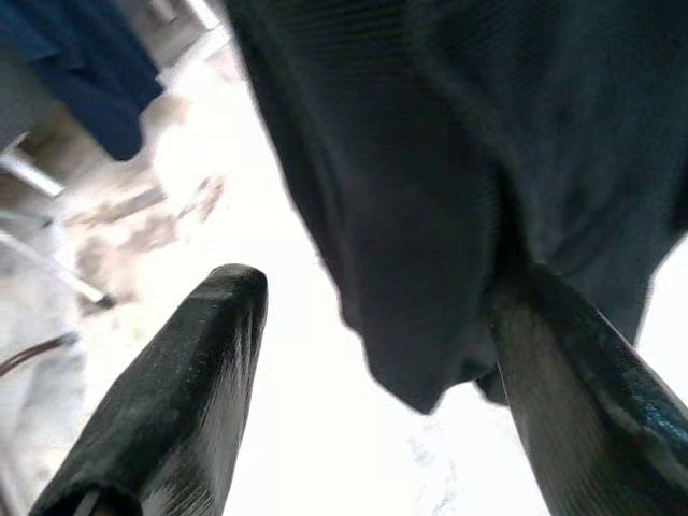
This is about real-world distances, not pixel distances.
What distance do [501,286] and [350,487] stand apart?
27.65 inches

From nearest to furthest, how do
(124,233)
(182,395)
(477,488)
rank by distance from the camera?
(182,395), (477,488), (124,233)

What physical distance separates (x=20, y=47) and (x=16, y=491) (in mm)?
863

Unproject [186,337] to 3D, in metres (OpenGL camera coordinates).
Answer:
(-0.025, -0.012, -0.066)

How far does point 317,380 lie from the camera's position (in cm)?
77.7

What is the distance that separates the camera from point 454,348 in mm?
113

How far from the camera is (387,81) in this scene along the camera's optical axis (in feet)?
0.22

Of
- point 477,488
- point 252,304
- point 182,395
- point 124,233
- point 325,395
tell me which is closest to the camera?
point 182,395

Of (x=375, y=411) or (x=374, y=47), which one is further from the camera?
(x=375, y=411)

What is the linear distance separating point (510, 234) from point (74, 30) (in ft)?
3.51

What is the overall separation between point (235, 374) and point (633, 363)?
0.06 meters

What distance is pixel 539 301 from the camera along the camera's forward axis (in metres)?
0.08

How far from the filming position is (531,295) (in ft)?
0.26

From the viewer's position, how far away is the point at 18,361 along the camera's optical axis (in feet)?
2.98

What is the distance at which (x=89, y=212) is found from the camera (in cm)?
117.8

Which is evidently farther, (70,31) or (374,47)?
(70,31)

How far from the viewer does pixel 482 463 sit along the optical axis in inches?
25.73

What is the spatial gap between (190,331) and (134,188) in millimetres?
1233

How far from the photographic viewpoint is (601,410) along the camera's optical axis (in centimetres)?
5.8

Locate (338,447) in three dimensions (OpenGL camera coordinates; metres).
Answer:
(-0.019, -0.316, -0.718)

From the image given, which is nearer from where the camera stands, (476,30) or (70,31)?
(476,30)

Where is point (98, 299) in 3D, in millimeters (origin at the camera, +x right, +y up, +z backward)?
(-571, -95, -979)

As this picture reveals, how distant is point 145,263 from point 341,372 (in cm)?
56.1
